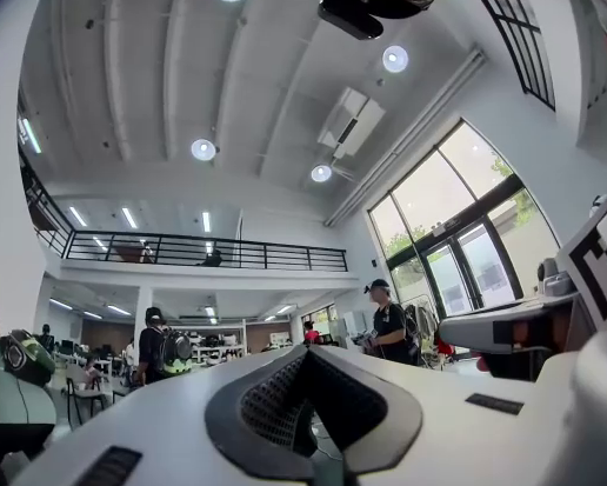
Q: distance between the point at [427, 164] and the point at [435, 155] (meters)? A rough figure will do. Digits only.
0.3
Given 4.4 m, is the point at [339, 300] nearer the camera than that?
Nope
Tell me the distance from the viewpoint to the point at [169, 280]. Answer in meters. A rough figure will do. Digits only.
3.4
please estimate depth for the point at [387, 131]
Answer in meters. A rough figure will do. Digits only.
4.3
